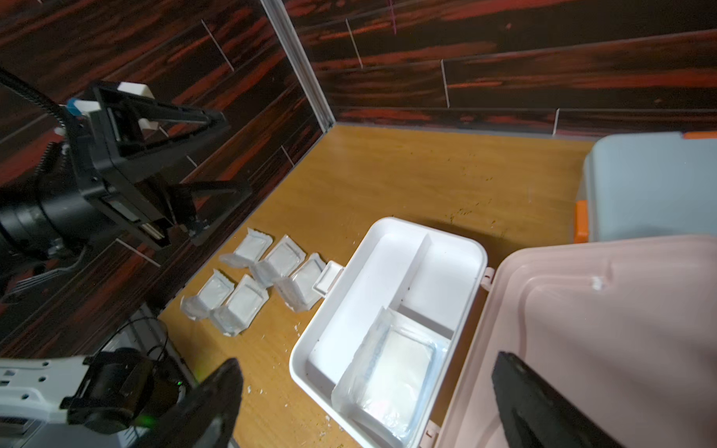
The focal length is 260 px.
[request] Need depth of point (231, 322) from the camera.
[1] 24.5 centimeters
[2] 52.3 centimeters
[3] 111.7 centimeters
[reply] 2
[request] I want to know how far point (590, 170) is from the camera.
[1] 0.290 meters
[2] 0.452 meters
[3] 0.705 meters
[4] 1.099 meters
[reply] 1
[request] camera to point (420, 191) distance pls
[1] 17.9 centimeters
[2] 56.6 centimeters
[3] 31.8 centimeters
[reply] 2
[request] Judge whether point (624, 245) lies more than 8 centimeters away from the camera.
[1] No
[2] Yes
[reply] 2
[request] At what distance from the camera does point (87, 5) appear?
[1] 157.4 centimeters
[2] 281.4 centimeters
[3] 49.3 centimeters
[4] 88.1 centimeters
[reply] 3
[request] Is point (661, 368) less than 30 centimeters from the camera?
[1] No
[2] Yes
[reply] 2
